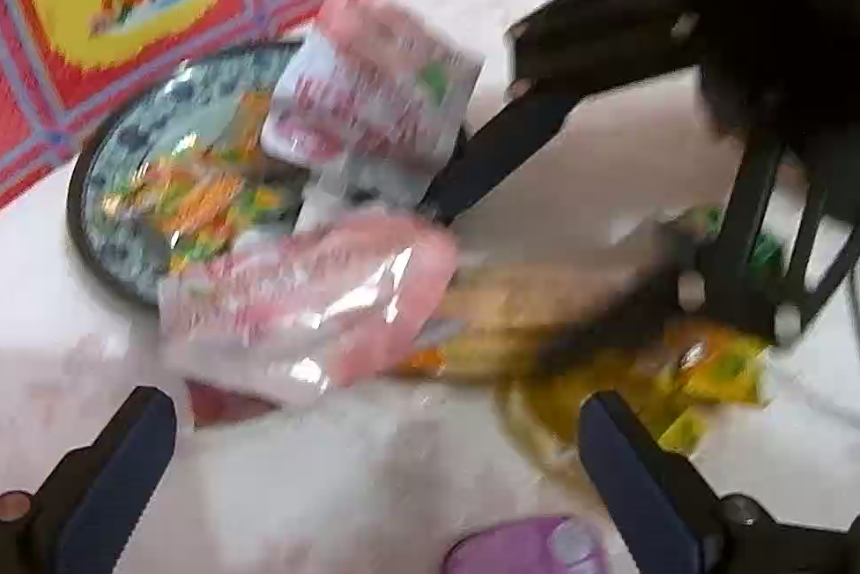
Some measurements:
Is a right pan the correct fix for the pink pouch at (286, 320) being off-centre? no
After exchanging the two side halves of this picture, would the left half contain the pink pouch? no
